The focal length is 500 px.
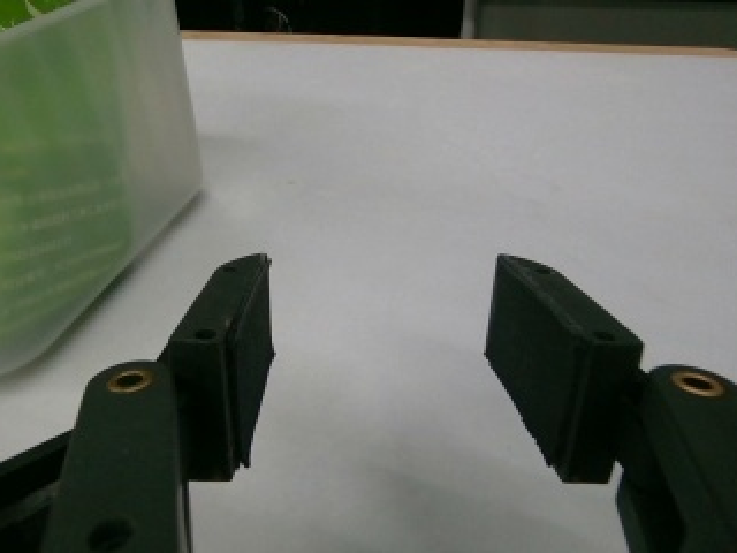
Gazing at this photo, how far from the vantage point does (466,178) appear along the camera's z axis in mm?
228

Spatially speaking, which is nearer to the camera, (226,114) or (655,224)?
(655,224)

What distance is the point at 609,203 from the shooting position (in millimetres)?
211

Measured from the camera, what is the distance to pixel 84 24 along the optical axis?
0.138 meters

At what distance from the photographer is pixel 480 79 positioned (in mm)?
309

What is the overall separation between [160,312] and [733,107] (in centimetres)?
29.8

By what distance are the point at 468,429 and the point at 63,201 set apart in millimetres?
136

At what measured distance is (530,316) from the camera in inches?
3.45

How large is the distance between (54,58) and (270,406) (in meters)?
0.114

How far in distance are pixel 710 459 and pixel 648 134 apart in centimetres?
23.6

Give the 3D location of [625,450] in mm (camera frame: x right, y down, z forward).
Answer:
(37, 25, 74)

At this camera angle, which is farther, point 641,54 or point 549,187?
point 641,54

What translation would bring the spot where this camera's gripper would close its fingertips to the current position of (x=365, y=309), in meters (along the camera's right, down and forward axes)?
(-0.003, 0.005, 0.058)

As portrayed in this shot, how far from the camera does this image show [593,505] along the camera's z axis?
121 millimetres

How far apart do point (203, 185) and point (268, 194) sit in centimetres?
3.4

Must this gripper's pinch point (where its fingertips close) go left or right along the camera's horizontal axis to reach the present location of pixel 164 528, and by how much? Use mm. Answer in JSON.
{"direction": "left", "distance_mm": 21}

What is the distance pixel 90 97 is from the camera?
14.7cm

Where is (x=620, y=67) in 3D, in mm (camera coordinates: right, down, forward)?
(153, -127, 313)

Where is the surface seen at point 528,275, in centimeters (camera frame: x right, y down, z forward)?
(2.9, 0.0, 9.3)

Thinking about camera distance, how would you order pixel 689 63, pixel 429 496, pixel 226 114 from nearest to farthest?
pixel 429 496
pixel 226 114
pixel 689 63

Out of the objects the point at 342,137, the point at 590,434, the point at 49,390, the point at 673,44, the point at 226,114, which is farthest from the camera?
the point at 673,44

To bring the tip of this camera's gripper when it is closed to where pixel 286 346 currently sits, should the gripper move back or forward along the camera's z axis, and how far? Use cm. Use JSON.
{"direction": "forward", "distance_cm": 4.7}

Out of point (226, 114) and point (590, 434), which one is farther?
point (226, 114)

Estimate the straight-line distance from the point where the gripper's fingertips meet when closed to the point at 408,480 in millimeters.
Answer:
48

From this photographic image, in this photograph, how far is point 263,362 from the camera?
0.095 meters

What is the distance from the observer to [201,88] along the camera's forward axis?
0.318m

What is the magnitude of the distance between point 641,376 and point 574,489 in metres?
0.064
